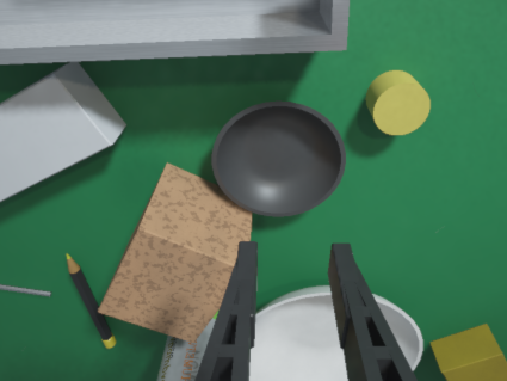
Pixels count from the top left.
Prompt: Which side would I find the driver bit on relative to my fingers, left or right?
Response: Left.

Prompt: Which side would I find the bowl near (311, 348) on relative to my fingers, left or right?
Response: Right.

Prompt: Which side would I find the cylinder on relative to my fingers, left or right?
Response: Right.

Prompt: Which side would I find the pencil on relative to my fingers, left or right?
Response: Left.

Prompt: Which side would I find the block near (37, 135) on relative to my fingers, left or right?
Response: Left.

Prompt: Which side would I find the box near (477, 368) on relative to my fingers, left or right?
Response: Right.

